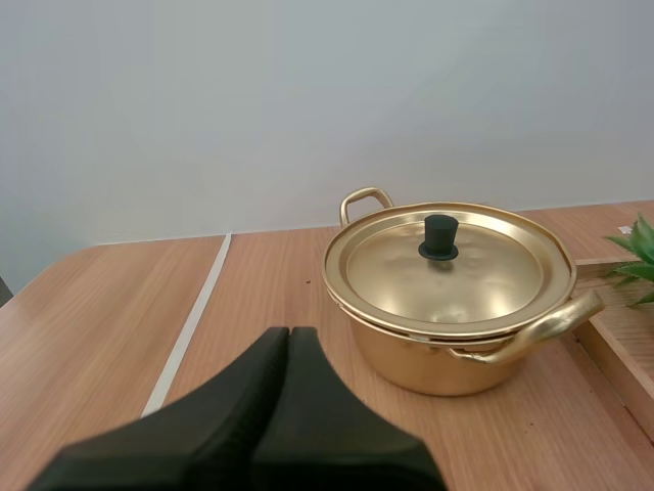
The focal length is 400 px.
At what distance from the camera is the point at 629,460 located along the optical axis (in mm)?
220

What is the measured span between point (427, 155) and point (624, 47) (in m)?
0.21

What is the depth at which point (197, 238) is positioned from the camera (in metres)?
0.50

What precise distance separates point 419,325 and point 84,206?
449mm

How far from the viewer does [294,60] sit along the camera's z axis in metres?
0.40

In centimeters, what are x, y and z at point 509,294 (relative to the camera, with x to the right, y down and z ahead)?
(10.7, 3.0, 24.2)

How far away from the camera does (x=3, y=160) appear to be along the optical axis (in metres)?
0.45

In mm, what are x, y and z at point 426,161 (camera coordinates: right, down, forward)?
(106, -95, 455)

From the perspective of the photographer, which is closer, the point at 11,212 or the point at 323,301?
the point at 323,301

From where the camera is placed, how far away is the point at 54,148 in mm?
445

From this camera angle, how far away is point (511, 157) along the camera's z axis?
1.484 feet

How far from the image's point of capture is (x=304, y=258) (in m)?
0.44

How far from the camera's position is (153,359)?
323 millimetres

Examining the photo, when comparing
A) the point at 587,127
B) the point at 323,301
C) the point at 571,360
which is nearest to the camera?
the point at 571,360

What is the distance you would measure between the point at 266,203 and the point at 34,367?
27.5cm

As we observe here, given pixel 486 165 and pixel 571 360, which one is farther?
pixel 486 165

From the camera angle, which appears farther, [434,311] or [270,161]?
[270,161]

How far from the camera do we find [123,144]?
0.44m

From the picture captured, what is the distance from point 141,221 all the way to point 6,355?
0.20 meters

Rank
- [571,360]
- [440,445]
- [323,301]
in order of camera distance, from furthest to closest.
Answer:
[323,301] > [571,360] > [440,445]

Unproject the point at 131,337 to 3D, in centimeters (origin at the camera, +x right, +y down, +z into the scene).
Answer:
(-18.0, 8.2, 35.0)

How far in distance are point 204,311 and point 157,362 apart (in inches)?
2.59

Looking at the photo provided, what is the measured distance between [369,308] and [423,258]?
58mm
